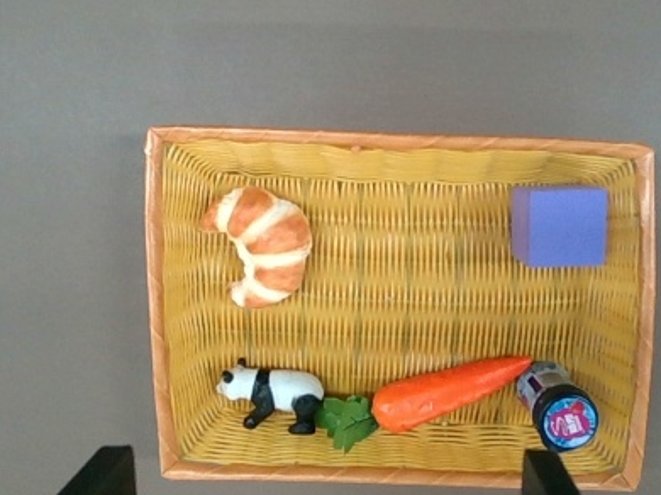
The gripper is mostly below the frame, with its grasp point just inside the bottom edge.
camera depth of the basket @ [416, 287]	57.5 cm.
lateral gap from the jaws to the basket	Right: 5.0 cm.
